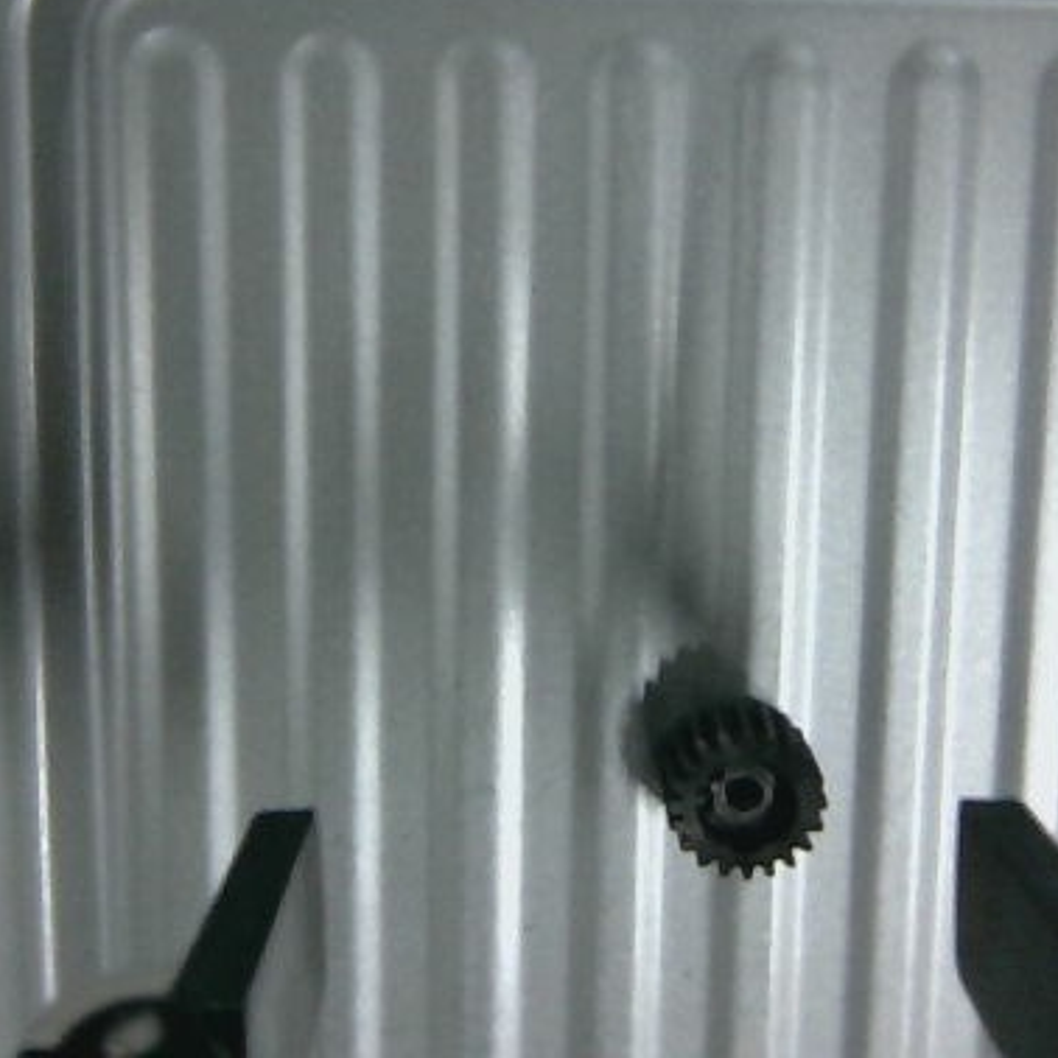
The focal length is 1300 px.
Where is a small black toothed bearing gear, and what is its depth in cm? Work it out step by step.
Location: (740, 779)
Edges: (701, 709), (777, 862)
Span in the image = √((777 − 701)² + (862 − 709)²) = 171 px
Physical span ≈ 2.2 cm
Distance = focal length × physical span / span in the image = 1300 × 2.2 / 171 = 16.7 cm
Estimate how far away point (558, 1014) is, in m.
0.189
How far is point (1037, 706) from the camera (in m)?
0.186
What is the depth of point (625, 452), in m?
0.180
